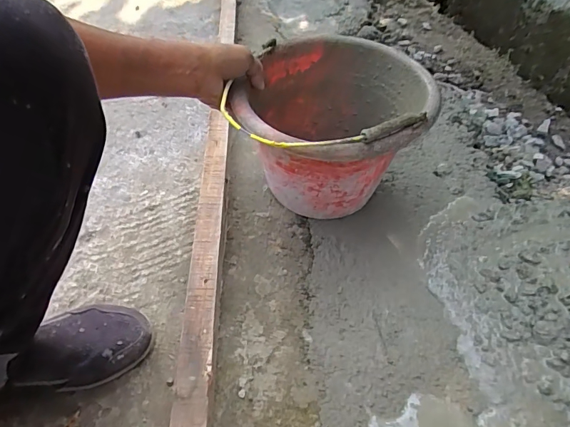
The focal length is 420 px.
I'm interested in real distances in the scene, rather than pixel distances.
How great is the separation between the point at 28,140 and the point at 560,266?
63.6cm

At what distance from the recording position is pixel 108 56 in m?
0.438

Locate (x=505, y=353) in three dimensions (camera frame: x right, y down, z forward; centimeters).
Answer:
(27.0, 17.3, 52.3)

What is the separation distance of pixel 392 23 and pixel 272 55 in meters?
0.786

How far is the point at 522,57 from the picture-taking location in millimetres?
1505

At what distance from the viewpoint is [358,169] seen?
0.568 metres

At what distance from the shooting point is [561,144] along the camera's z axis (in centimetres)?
95.5

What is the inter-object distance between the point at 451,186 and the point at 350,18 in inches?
28.15

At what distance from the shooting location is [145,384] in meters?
0.512

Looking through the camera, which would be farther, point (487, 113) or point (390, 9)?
point (390, 9)

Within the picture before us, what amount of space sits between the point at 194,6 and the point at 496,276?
3.579 feet

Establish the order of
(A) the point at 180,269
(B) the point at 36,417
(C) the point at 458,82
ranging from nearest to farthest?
(B) the point at 36,417, (A) the point at 180,269, (C) the point at 458,82

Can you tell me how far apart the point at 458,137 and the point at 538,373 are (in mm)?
486

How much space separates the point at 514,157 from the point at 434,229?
336mm

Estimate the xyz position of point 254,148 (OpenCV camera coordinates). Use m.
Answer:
(-0.060, -0.125, 0.800)

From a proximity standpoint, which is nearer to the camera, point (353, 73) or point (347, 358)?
point (347, 358)

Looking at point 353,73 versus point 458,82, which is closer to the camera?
point 353,73

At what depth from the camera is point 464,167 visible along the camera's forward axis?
77.3cm

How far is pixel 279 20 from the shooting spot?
1.176 m

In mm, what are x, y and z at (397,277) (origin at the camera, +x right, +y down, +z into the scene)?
(161, 93, 607)

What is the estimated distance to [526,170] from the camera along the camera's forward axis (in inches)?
32.94

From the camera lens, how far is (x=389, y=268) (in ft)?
2.023

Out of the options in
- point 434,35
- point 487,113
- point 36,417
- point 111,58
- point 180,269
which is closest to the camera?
point 111,58
